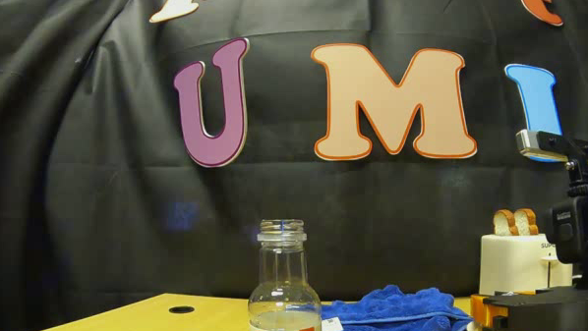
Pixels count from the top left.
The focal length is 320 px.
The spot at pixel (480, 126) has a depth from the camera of 631 mm.
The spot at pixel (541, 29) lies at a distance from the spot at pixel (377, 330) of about 984 mm.
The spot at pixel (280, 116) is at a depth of 724 mm.
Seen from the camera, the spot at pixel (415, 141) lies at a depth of 645 mm.
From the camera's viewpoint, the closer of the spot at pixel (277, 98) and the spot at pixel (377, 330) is the spot at pixel (377, 330).
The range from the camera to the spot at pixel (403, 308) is 398 mm.
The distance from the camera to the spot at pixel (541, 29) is 627 mm.
